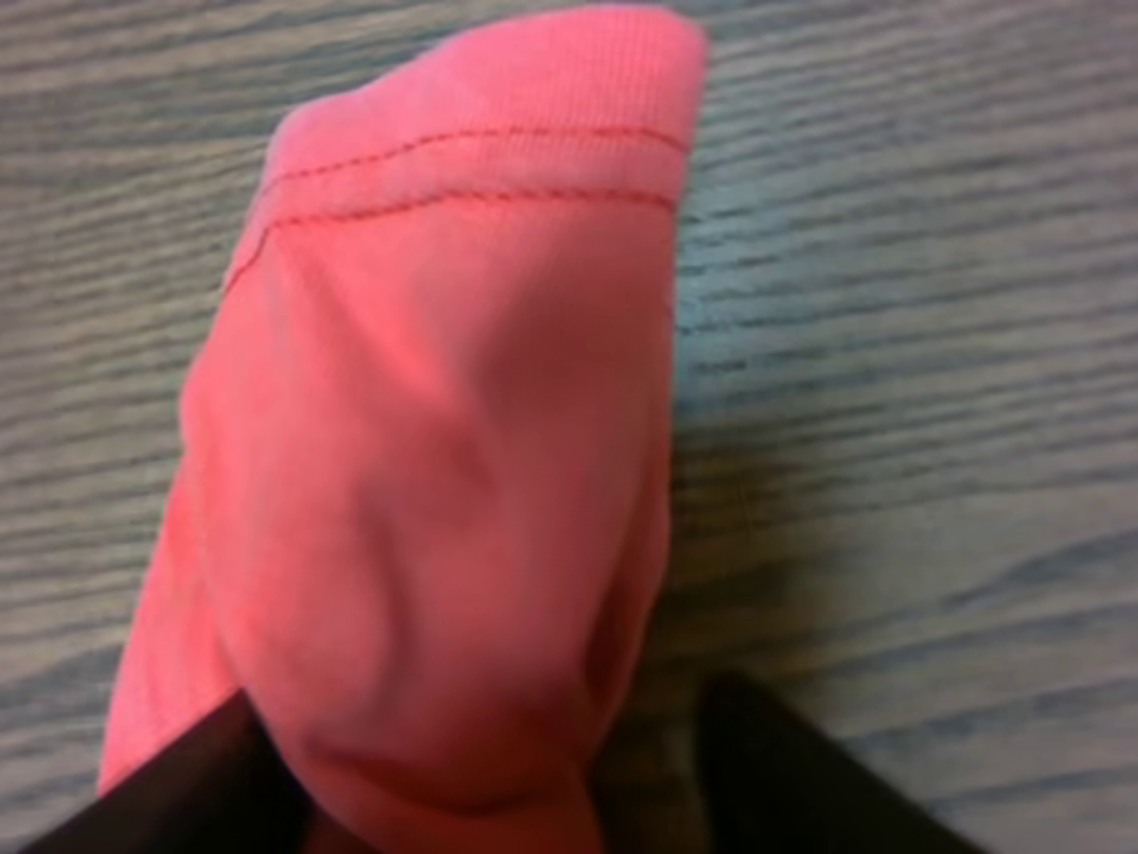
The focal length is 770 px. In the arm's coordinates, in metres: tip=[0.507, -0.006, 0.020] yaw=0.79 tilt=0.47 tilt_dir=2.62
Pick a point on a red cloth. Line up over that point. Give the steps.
Red cloth: at (406, 572)
Going straight down, the gripper lands at: (501, 706)
Gap right in the image ≈ -0.008 m
Gap up in the image ≈ 0.018 m
Image right, in the arm's axes = (cos(yaw), sin(yaw)) = (cos(0.79), sin(0.79)) = (0.704, 0.710)
Image up, in the arm's axes = (-sin(yaw), cos(yaw)) = (-0.710, 0.704)
Move = gap right × image right + gap up × image up = -0.008 × (0.704, 0.710) + 0.018 × (-0.710, 0.704) = (-0.018, 0.007) m
New position = tip + move = (0.507, -0.006) + (-0.018, 0.007) = (0.489, 0.001) m
Distance to move = √((-0.018)² + 0.007²) = 0.019 m
Already lined up (within 0.02 m)? 0.019 < 0.02, so yes
